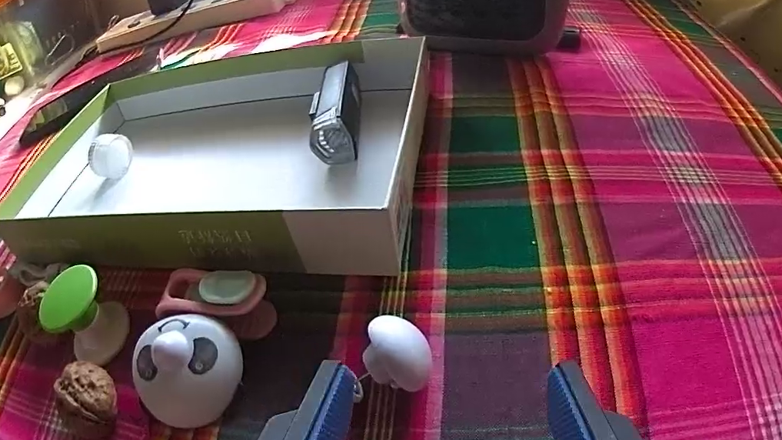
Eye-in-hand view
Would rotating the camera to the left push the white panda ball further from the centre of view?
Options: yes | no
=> no
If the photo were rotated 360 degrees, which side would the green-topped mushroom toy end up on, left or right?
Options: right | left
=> left
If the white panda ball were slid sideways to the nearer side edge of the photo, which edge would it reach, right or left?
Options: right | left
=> left
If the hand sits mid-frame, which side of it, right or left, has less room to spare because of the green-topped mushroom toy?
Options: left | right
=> left
